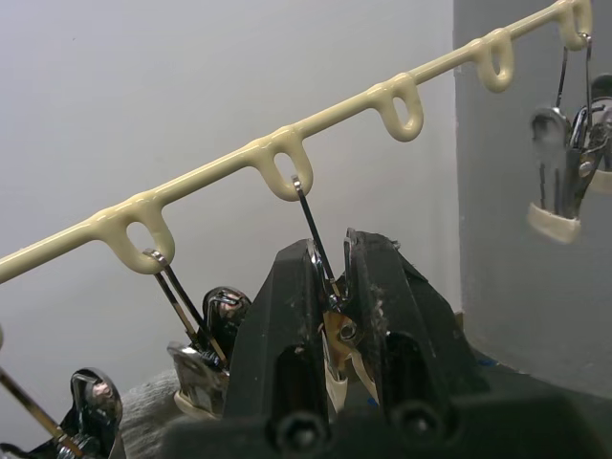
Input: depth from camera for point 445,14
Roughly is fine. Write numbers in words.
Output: Seventy-three centimetres
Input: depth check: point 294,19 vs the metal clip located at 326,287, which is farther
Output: Point 294,19
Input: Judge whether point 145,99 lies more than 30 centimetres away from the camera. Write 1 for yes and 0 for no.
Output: 1
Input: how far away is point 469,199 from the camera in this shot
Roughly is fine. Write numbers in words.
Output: Eighty-four centimetres
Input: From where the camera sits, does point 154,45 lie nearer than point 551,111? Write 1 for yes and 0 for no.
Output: 0
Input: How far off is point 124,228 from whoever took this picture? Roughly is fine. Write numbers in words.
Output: Eleven centimetres
